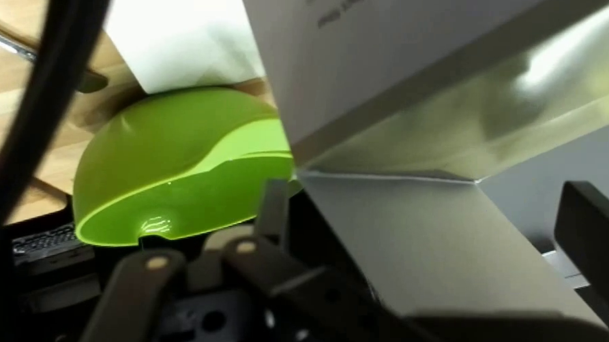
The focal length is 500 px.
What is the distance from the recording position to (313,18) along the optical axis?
0.418 ft

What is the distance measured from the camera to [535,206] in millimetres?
1723

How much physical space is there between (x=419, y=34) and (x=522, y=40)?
2.3 centimetres

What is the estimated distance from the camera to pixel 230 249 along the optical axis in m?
0.116

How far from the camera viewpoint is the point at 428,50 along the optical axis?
0.360ft

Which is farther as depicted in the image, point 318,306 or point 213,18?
point 213,18

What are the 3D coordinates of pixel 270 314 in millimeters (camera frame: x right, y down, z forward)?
(-7, 28, 101)

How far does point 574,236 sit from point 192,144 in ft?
0.782

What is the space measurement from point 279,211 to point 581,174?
1.740 metres

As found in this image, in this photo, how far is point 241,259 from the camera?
113 mm

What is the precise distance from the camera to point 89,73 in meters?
0.340

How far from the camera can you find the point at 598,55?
11.5 cm

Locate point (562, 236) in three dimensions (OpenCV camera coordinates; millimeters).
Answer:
(82, 21, 156)

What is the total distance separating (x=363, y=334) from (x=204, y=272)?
0.046m

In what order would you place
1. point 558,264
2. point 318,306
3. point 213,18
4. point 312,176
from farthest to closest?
1. point 558,264
2. point 213,18
3. point 312,176
4. point 318,306

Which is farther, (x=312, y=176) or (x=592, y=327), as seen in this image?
(x=312, y=176)

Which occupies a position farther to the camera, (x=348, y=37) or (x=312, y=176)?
(x=312, y=176)

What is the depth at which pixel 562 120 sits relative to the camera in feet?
0.571

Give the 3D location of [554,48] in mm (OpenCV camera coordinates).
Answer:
(53, -26, 101)

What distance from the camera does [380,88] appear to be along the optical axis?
11.6 cm

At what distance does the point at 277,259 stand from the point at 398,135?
4.6cm

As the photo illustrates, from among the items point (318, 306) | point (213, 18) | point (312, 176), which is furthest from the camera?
point (213, 18)
